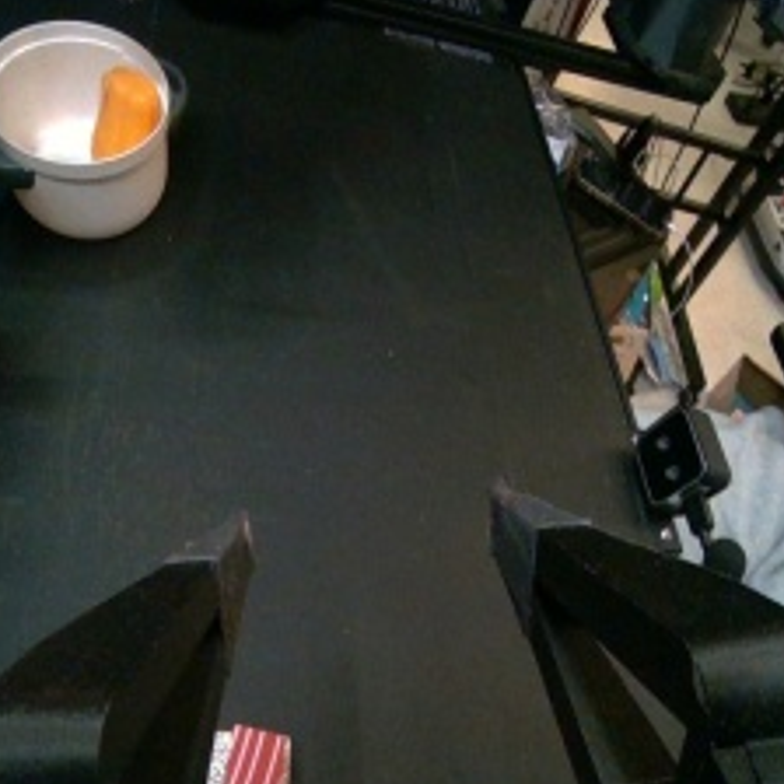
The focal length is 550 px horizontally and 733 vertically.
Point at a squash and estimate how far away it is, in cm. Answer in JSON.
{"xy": [127, 110], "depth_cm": 37.5}
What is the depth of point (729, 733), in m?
0.071
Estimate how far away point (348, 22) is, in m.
0.569
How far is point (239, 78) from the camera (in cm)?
49.1
